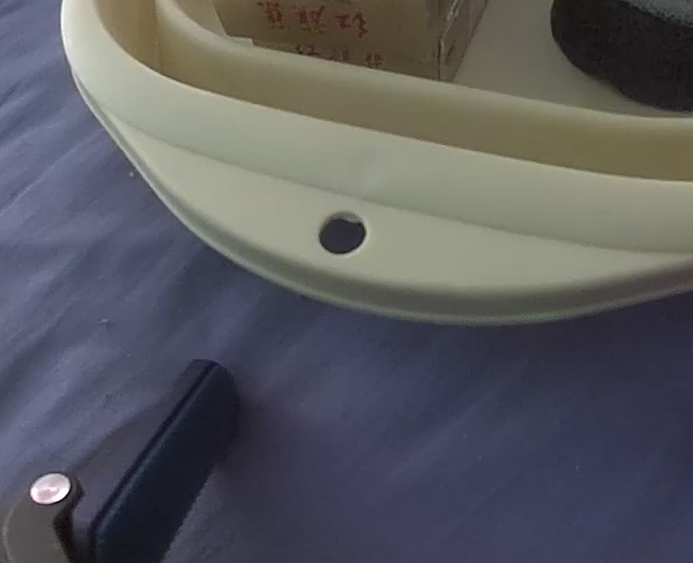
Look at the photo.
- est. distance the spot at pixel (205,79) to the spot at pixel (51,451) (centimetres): 11
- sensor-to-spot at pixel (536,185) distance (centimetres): 9
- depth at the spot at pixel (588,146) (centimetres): 10
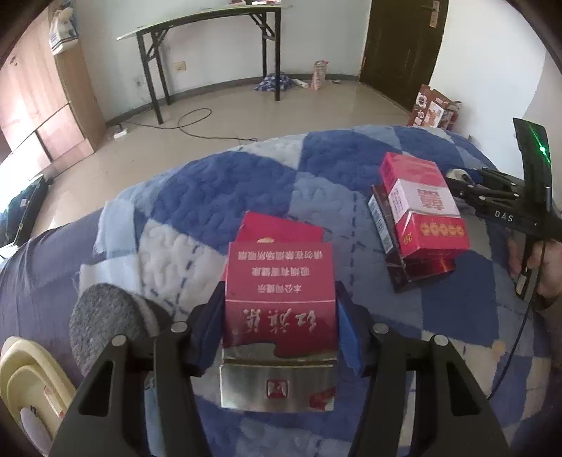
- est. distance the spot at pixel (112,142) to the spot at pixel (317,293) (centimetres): 169
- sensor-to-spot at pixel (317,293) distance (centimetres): 10
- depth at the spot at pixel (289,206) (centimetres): 18
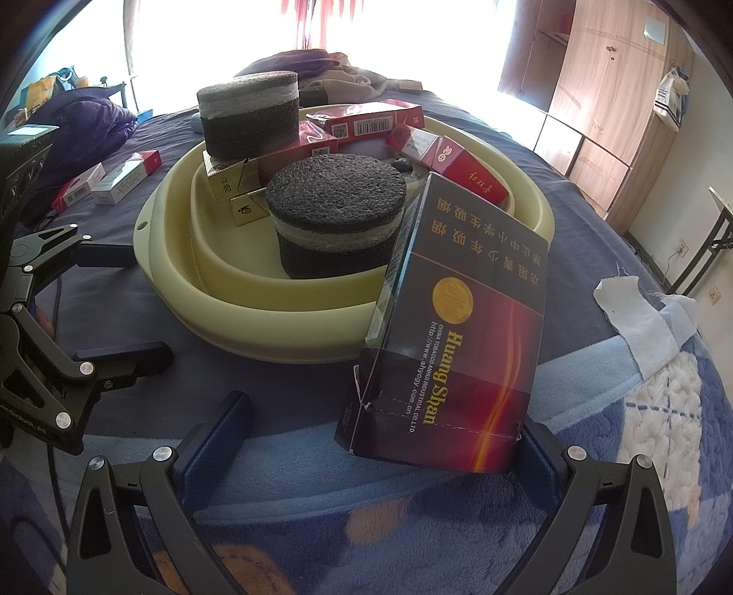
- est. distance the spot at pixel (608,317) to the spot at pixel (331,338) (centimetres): 19
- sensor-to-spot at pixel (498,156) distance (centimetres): 18
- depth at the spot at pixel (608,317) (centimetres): 15
